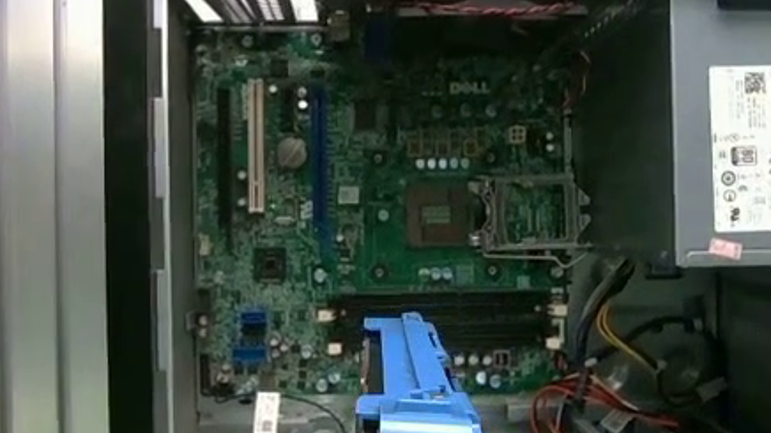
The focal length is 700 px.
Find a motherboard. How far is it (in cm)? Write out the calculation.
Location: (386, 172)
Opposite edges: (196, 211), (582, 204)
Span in pixels = √((582 − 196)² + (211 − 204)²) = 386 px
Real span ≈ 24.7 cm
Distance from the camera = focal length × real span / span in pixels = 700 × 24.7 / 386 = 44.8 cm
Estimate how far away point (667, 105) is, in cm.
33.0
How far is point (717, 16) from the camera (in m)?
0.326
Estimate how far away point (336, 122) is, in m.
0.461
